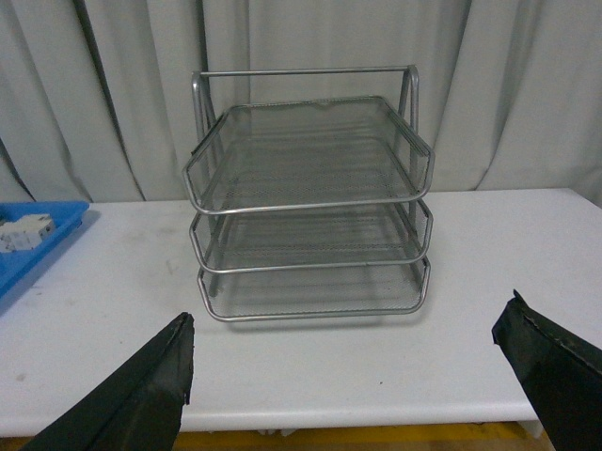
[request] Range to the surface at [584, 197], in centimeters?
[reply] Relative to the camera, the surface at [584, 197] sits at a depth of 74.7 centimetres.
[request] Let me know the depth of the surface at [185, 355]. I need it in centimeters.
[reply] Along the camera's viewing axis, the surface at [185, 355] is 9.3 centimetres out.
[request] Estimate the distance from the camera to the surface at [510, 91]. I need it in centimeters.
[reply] The camera sees the surface at [510, 91] at a depth of 63.4 centimetres.
